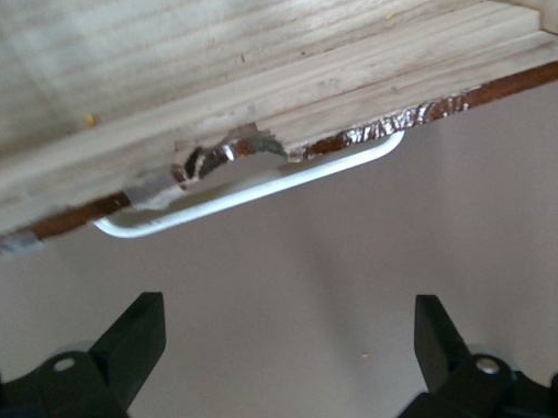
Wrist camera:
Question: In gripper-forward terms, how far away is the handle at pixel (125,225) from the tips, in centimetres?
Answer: 7.7 cm or so.

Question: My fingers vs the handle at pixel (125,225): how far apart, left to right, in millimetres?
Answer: Around 97 mm left.

